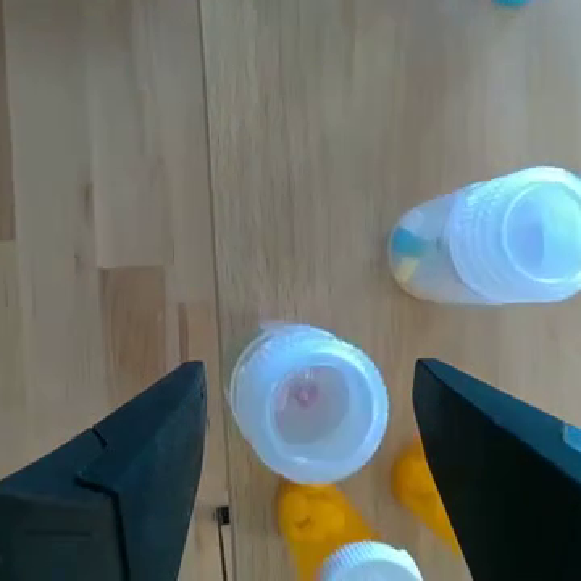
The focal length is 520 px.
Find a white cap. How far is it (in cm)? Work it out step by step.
Position in the image: (375, 554)
Edges: (326, 560), (413, 560)
Apparent size = 413 - 326 = 87 px
Physical size ≈ 1.9 cm
Depth = focal length · physical size / apparent size = 520 · 1.9 / 87 = 11.4 cm
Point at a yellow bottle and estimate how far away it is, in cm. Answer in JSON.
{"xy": [413, 486], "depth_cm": 16.9}
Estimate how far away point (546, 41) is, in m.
0.185
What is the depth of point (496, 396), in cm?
8.7
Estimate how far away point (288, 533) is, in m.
0.159
